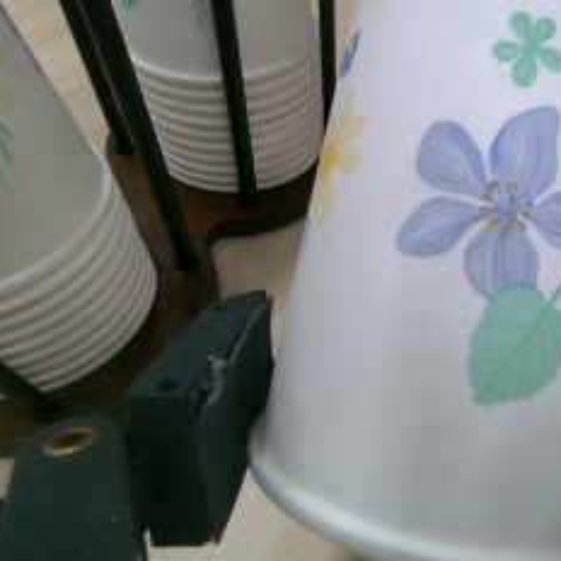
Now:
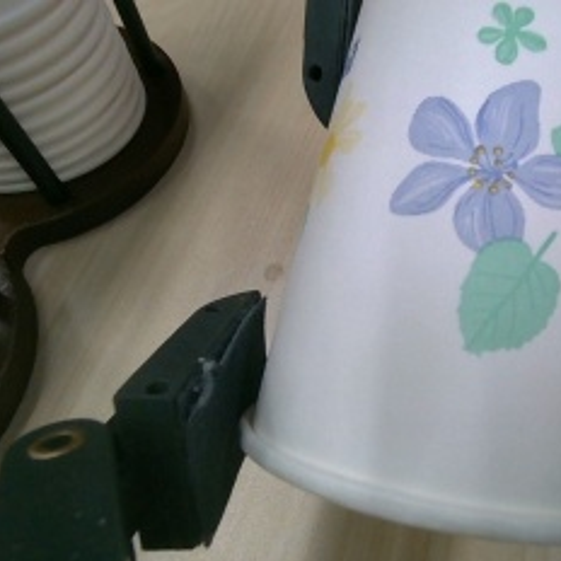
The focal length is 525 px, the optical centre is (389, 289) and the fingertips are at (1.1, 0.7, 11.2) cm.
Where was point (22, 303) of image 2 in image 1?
[212, 275]
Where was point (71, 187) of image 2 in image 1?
[262, 195]
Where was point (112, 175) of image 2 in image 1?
[292, 192]
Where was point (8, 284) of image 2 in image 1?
[206, 257]
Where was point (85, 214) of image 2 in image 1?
[265, 218]
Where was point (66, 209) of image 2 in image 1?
[255, 211]
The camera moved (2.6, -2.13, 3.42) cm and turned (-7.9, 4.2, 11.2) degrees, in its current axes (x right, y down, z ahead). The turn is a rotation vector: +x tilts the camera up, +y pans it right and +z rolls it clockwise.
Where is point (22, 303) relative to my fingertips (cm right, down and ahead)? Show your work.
Match in image 1: (212, 275)
Lens distortion: small
With the camera's turn undone = (212, 275) rotated by (7.9, -4.2, -11.2) degrees = (160, 241)
Parallax in x = 160 - 22 = 138 px
Pixels from centre = 160 - 389 = -229 px
Depth = (focal length · move right - pixels from centre · move ahead) / parallax = (525 · 2.6 - (-229) · 3.42) / 138 = (1365 - (-783.18)) / 138 = 2148.18 / 138 = 15.6 cm
Right of the camera = (x - centre x) · depth / focal length = (22 - 389) · 15.6 / 525 = -10.9 cm
Down from the camera = (y - centre y) · depth / focal length = (303 - 289) · 15.6 / 525 = 0.4 cm
From the fingertips = (right, down, depth) - fingertips = (-10.9, 0.4, 15.6) - (1.1, 0.7, 11.2) = (-12.0, -0.3, 4.4) cm
If I closed now, would that point be between the fingertips? no
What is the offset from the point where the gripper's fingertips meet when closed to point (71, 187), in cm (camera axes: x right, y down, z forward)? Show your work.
Match in image 1: (262, 195)
Lens distortion: small
With the camera's turn undone = (262, 195) rotated by (7.9, -4.2, -11.2) degrees = (192, 148)
Parallax in x = 192 - 71 = 121 px
Pixels from centre = 192 - 389 = -197 px
Depth = (focal length · move right - pixels from centre · move ahead) / parallax = (525 · 2.6 - (-197) · 3.42) / 121 = (1365 - (-673.74)) / 121 = 2038.74 / 121 = 16.8 cm
Right of the camera = (x - centre x) · depth / focal length = (71 - 389) · 16.8 / 525 = -10.2 cm
Down from the camera = (y - centre y) · depth / focal length = (187 - 289) · 16.8 / 525 = -3.3 cm
From the fingertips = (right, down, depth) - fingertips = (-10.2, -3.3, 16.8) - (1.1, 0.7, 11.2) = (-11.3, -4.0, 5.6) cm
If I closed now, would that point be between the fingertips? no
